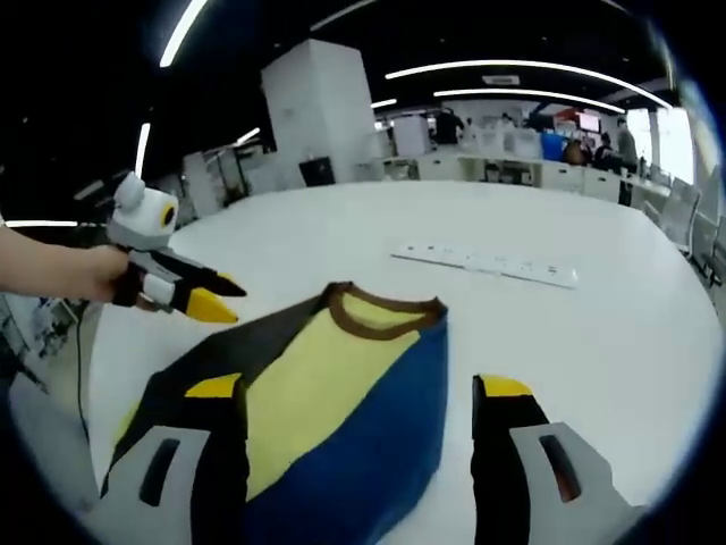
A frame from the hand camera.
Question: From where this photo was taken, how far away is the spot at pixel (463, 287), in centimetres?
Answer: Close to 28.1 centimetres.

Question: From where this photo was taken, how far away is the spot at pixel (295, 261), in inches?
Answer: The spot at pixel (295, 261) sits about 17.4 inches away.

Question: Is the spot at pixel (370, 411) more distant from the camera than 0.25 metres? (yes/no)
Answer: no

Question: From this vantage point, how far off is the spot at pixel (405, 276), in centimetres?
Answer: Close to 33.0 centimetres.

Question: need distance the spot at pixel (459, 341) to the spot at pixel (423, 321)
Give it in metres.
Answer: Straight line: 0.042 metres.

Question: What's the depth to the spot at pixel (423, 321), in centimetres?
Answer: It's about 23.3 centimetres away.

